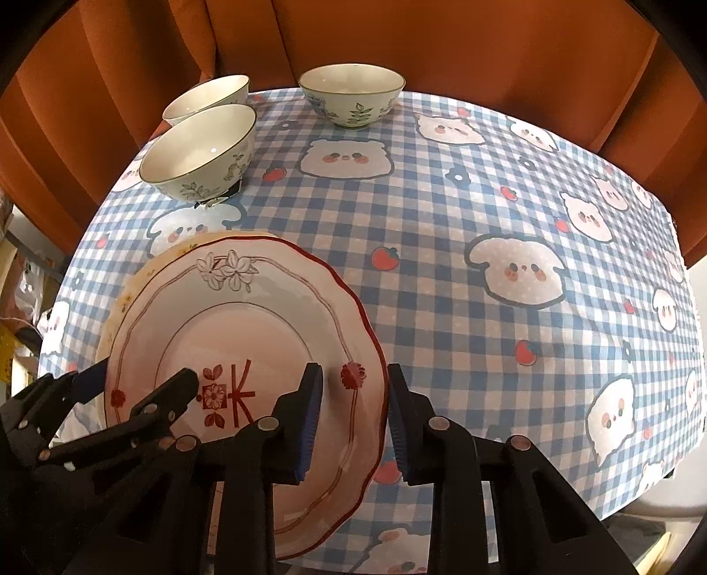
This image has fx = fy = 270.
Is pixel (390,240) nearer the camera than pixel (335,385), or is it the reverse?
pixel (335,385)

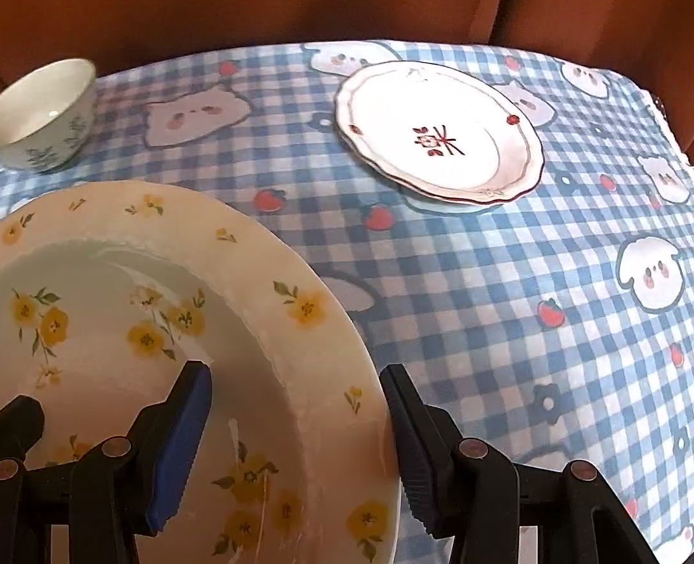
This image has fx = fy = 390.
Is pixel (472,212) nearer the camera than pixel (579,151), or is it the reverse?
pixel (472,212)

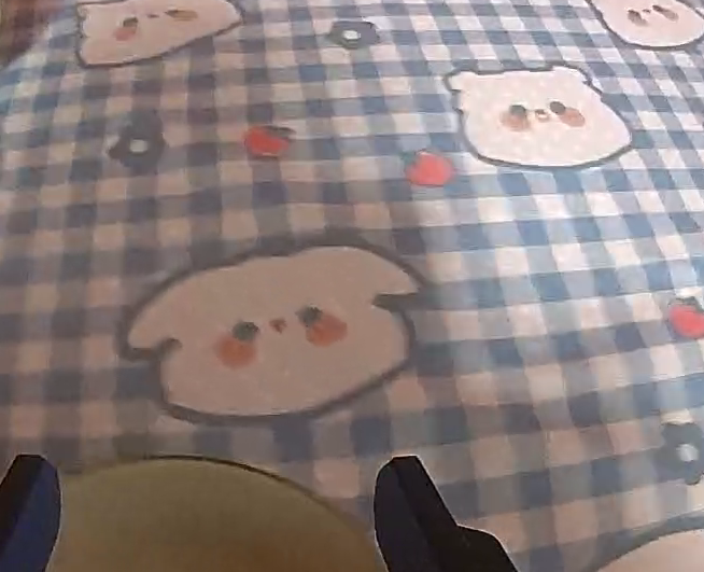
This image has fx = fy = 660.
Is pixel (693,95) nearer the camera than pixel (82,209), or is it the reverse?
pixel (82,209)

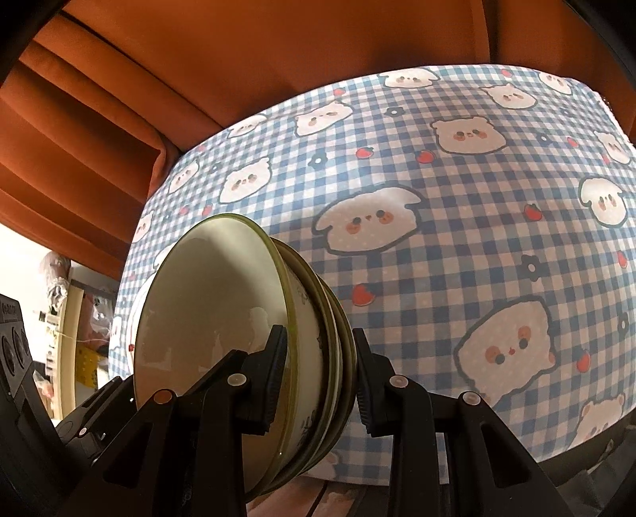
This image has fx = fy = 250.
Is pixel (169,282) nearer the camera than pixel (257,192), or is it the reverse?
pixel (169,282)

